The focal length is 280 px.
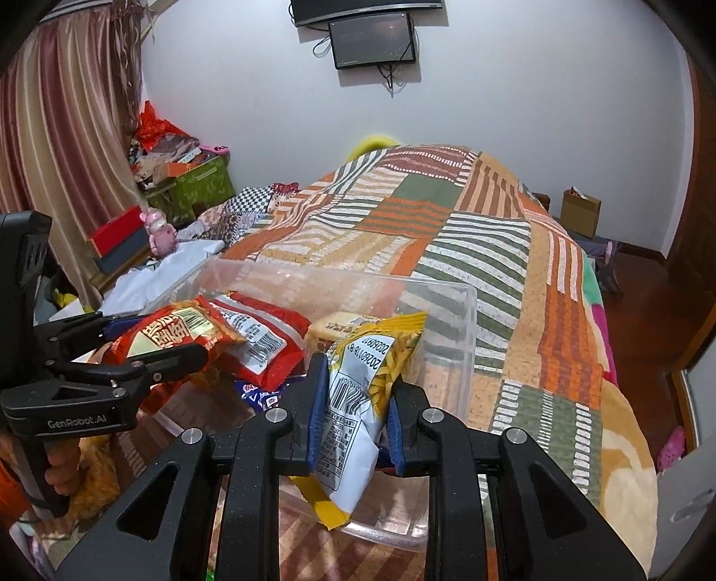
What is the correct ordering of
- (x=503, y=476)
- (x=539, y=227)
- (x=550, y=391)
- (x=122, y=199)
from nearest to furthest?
1. (x=503, y=476)
2. (x=550, y=391)
3. (x=539, y=227)
4. (x=122, y=199)

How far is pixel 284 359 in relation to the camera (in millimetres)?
192

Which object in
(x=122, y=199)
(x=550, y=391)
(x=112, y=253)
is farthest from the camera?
(x=122, y=199)

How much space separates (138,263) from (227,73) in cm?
124.7

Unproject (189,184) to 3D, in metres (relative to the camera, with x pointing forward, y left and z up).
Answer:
(1.282, 0.900, 0.635)

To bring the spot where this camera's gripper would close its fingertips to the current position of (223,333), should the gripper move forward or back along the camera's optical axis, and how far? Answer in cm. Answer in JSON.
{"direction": "forward", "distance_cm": 4.1}

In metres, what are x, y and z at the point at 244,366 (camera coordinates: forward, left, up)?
(0.180, 0.074, -0.049)

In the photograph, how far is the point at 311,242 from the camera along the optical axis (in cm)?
33.3

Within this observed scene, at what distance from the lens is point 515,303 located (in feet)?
0.844

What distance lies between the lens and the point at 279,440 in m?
0.069

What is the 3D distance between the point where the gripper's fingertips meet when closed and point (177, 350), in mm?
99

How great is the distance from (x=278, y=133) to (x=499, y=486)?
5.677ft

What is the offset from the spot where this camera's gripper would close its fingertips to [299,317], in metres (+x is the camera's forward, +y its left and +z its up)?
(0.103, 0.044, 0.019)

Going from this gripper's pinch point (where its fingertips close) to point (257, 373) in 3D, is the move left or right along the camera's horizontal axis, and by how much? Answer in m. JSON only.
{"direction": "left", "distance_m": 0.064}

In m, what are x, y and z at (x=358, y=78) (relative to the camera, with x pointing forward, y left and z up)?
(1.079, -0.043, 1.100)

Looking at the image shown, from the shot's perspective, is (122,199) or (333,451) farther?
(122,199)

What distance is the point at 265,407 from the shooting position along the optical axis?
0.156m

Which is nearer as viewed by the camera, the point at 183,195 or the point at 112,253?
the point at 112,253

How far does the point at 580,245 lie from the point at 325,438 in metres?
1.418

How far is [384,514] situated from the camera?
12.4 cm

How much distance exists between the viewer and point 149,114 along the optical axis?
4.286ft

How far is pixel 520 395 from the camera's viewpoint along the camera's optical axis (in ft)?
0.553

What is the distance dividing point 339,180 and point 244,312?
0.434 meters

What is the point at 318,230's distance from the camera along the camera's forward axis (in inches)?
14.41

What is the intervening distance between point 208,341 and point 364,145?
1.441 m

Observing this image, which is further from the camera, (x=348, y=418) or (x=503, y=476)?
(x=348, y=418)

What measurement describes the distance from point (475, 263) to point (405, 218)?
0.451 feet
